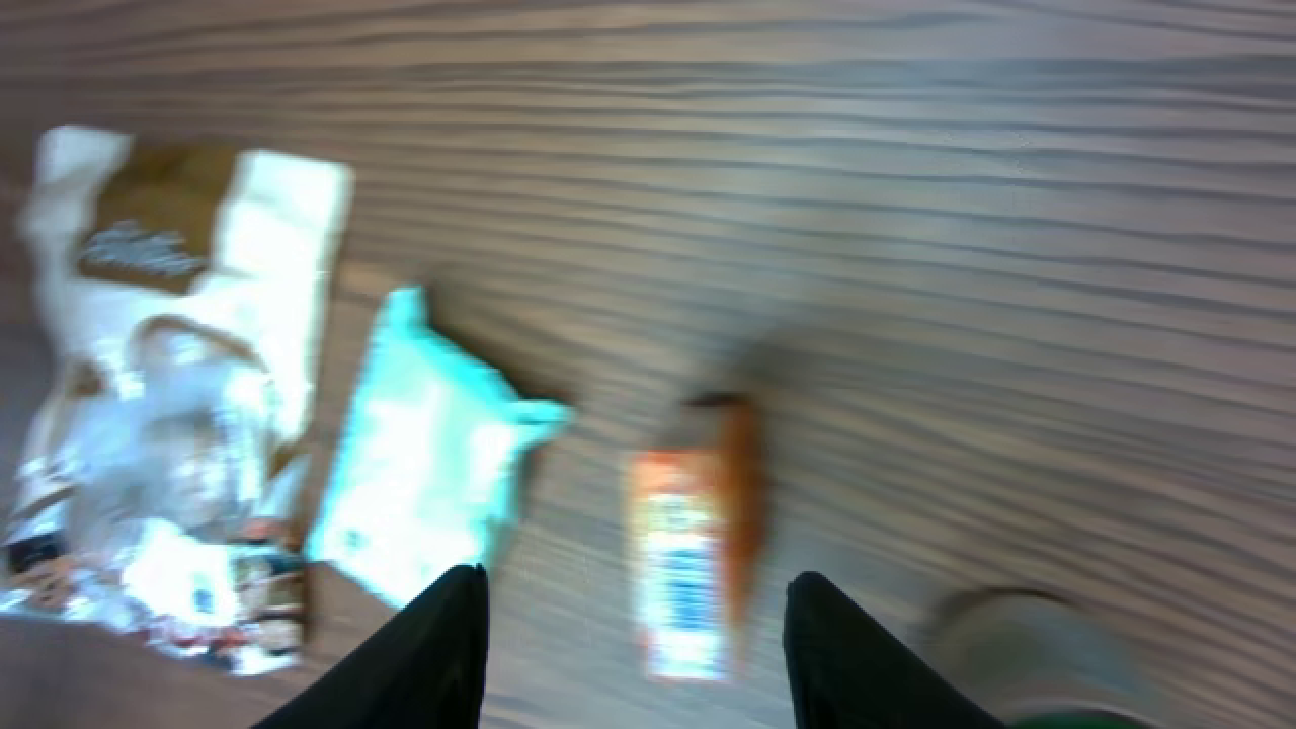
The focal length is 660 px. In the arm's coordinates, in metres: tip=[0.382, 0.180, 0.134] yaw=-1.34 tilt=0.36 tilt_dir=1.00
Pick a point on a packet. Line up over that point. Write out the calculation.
Packet: at (177, 231)
Going straight down, the gripper lands at: (745, 397)
Error right in the picture: about -0.232 m
Error up in the picture: about 0.056 m
Picture right, in the arm's axes = (cos(yaw), sin(yaw)) = (cos(-1.34), sin(-1.34)) = (0.229, -0.973)
Picture up, in the arm's axes = (-sin(yaw), cos(yaw)) = (0.973, 0.229)
Move = error right * picture right + error up * picture up = -0.232 * (0.229, -0.973) + 0.056 * (0.973, 0.229) = (0.001, 0.239) m
Goal = tip + move = (0.382, 0.180) + (0.001, 0.239) = (0.383, 0.419) m
Distance to move = sqrt(0.001^2 + 0.239^2) = 0.239 m
Lined up before the move (within 0.02 m)? 0.239 >= 0.02, so no
